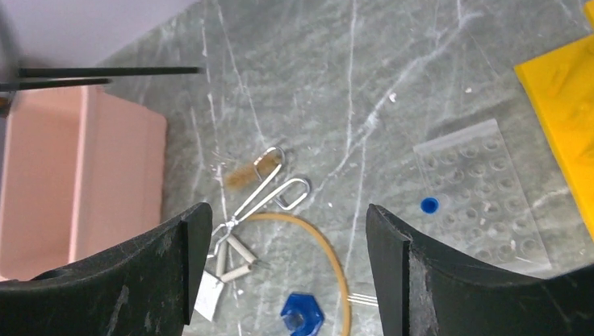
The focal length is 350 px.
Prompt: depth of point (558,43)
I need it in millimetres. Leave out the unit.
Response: 312

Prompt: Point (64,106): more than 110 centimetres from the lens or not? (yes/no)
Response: No.

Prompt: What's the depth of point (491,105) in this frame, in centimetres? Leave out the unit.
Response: 33.6

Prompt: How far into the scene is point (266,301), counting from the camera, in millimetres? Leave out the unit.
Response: 447

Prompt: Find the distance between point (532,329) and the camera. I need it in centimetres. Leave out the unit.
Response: 5.0

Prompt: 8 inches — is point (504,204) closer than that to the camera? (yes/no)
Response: No.

